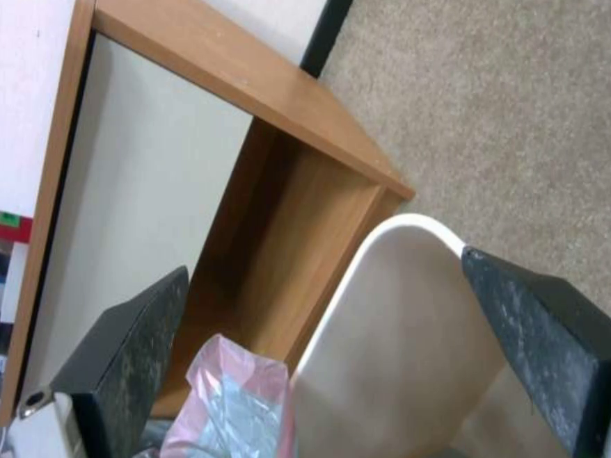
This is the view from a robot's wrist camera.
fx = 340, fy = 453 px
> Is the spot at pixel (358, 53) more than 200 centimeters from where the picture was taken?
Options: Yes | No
No
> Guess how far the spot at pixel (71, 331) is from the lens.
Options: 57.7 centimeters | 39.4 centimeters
39.4 centimeters
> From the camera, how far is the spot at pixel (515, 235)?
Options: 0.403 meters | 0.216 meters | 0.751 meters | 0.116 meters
0.403 meters
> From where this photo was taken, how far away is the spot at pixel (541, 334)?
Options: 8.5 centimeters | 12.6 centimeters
8.5 centimeters
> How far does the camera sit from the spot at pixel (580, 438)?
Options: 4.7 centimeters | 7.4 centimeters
7.4 centimeters
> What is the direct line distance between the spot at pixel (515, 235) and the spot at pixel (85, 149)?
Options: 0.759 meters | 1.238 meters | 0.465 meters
0.465 meters
